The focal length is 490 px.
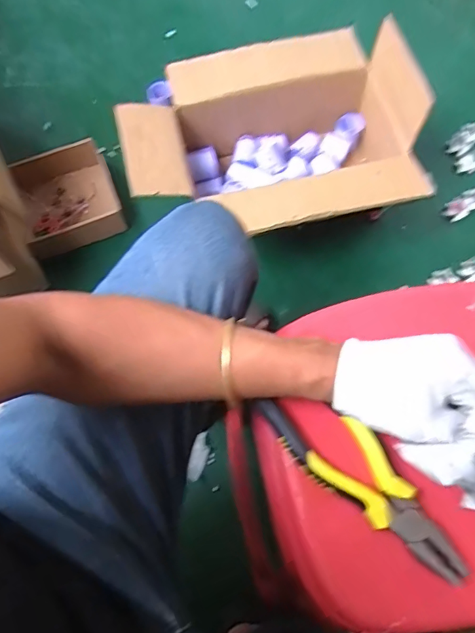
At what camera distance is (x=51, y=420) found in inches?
15.99

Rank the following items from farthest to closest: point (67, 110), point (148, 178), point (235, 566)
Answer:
point (67, 110)
point (148, 178)
point (235, 566)

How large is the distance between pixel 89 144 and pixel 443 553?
940 millimetres

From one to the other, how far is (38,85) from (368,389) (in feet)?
3.68

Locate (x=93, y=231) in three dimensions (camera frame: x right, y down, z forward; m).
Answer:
(-0.280, -0.166, 0.947)

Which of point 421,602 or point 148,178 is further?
point 148,178

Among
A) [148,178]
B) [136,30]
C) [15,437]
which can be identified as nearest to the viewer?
[15,437]

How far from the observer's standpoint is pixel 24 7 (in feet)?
3.69

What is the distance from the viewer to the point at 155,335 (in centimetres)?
35.2

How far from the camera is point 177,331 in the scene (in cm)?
36.0

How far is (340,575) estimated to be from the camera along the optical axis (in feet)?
1.25

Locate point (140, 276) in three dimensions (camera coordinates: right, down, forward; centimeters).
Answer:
(-8.4, -3.5, 42.1)

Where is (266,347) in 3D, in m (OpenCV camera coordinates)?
(0.022, 0.023, 0.364)

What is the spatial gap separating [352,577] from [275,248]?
0.61 metres

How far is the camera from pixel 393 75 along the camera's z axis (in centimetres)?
85.0

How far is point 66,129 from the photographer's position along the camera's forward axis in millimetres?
1089

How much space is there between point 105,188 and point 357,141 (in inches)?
21.47

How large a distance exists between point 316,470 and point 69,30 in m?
1.20

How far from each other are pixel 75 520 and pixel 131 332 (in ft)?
0.55

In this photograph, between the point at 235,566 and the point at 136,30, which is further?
the point at 136,30

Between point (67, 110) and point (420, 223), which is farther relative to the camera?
point (67, 110)

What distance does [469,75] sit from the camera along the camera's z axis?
1.02 meters

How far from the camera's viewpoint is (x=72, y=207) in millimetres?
995
